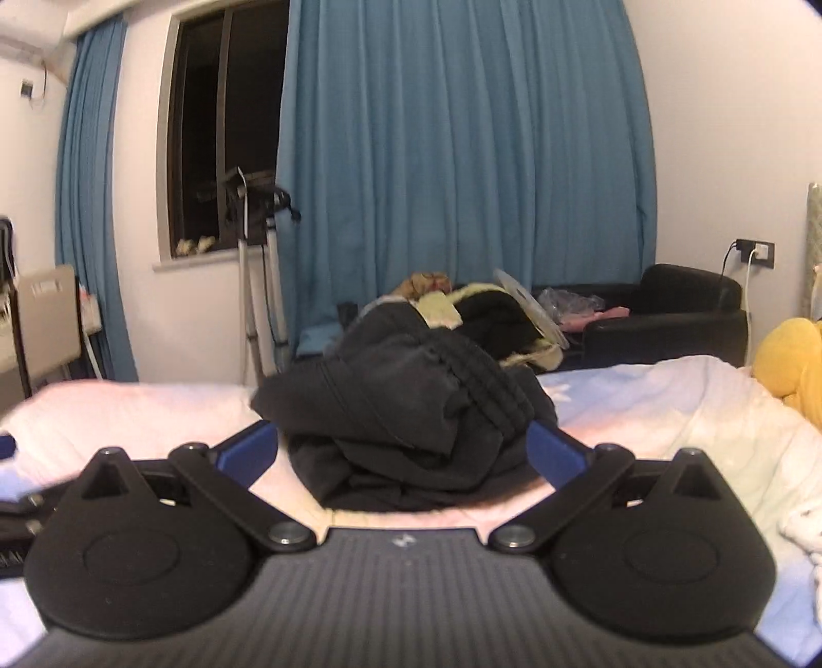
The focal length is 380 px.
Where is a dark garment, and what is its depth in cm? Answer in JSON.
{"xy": [409, 418], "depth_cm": 36.1}
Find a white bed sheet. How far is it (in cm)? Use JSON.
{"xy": [694, 402], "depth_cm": 46.0}
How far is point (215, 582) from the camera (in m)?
0.042
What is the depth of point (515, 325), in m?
1.160
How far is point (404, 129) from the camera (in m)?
1.369
